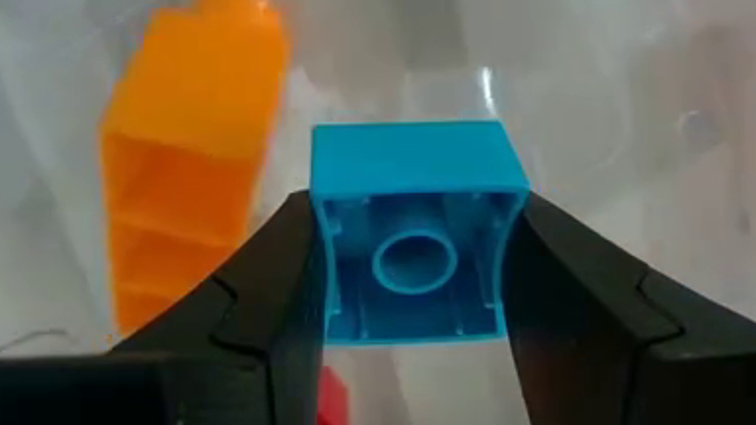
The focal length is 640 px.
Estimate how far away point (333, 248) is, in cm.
9.6
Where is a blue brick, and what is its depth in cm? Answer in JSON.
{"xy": [412, 258], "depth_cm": 9.9}
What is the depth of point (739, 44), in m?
0.186
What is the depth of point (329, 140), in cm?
10.3
